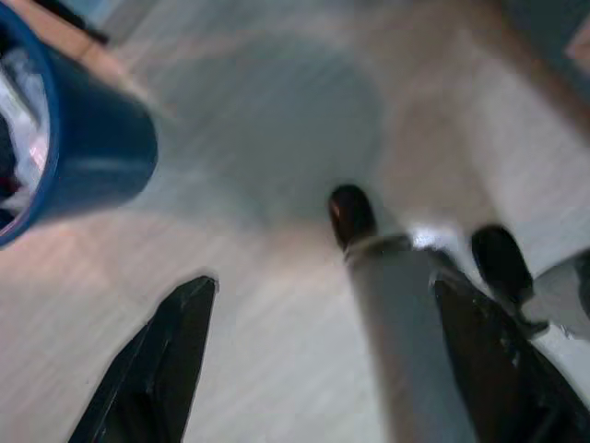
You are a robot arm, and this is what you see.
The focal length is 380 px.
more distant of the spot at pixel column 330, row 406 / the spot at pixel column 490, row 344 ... the spot at pixel column 330, row 406
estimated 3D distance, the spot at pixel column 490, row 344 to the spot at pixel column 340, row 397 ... 25.6 in
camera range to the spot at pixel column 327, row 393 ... 26.1 in
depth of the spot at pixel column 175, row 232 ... 24.8 in
